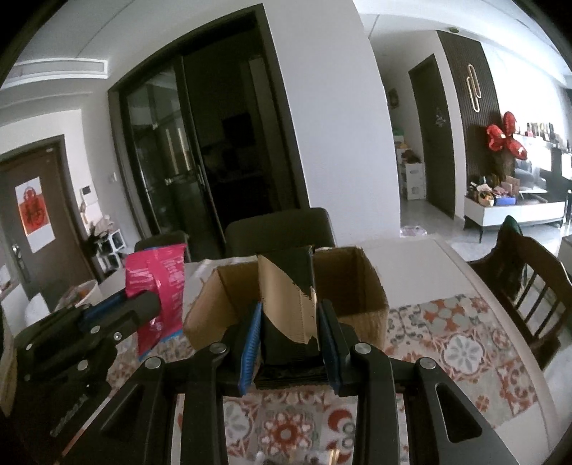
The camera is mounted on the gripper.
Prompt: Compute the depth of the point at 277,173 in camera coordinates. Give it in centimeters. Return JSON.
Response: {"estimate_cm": 154.7}

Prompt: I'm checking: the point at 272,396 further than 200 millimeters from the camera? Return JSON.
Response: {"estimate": true}

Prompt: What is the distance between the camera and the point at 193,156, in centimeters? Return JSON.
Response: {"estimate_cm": 151.4}

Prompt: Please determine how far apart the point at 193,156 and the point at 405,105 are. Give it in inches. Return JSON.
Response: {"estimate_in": 132.8}

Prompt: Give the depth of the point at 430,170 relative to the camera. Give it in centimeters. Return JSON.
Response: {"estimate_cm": 267.9}

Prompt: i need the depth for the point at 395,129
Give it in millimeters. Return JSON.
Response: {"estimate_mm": 3453}

